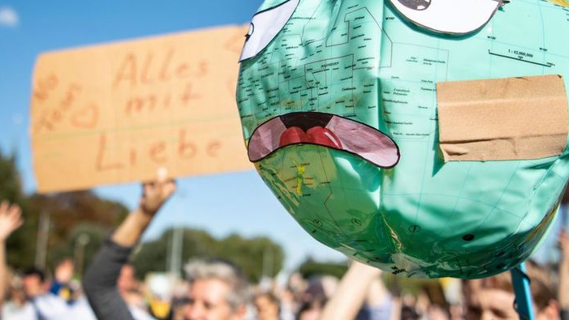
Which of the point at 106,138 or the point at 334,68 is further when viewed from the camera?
the point at 106,138

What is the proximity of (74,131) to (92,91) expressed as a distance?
0.22m

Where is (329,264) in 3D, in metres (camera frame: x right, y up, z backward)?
(4.27, -9.85, -61.21)

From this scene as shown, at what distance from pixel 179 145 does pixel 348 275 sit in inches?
39.3

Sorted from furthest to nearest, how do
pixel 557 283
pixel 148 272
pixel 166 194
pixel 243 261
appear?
pixel 243 261, pixel 148 272, pixel 557 283, pixel 166 194

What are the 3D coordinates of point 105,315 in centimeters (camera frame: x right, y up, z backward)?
(-70, -61, -254)

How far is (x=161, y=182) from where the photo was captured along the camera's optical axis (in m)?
2.75

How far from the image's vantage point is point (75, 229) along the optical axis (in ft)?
186

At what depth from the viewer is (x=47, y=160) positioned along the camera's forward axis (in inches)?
124

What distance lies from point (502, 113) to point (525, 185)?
13cm

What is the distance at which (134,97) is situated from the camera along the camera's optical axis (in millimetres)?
3137

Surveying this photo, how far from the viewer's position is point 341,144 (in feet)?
3.31

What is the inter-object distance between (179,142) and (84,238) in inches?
2138

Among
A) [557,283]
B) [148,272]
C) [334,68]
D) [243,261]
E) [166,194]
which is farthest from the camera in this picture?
[243,261]

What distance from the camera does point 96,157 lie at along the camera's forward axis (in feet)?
10.1

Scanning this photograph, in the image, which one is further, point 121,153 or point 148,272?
point 148,272

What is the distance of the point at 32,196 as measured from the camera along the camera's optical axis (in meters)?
57.2

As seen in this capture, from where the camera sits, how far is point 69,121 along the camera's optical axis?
3.15 m

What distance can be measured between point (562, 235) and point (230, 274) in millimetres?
2995

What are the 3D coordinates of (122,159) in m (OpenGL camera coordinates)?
(-0.75, 0.00, -2.99)

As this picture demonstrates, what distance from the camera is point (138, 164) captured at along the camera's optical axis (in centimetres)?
294

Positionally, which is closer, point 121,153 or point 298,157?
point 298,157

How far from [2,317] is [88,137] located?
2.37m
